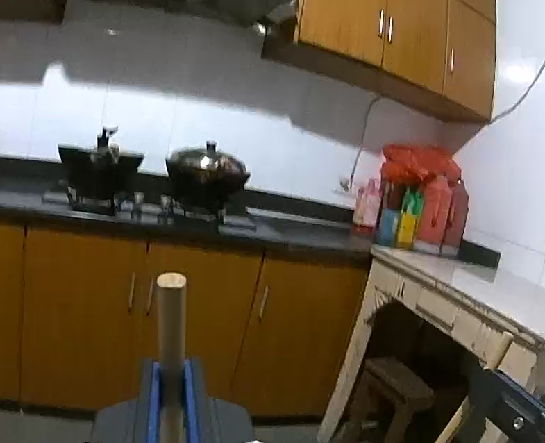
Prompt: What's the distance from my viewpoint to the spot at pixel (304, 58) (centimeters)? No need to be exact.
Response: 176 cm

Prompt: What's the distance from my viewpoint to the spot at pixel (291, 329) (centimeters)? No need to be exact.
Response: 149 cm

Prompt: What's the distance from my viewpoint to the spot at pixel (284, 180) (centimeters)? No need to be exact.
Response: 199 cm

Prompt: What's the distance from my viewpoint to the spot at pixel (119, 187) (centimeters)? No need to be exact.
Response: 142 cm

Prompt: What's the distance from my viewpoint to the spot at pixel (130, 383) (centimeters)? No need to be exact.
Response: 133 cm

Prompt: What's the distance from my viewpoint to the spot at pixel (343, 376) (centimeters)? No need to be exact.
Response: 152 cm

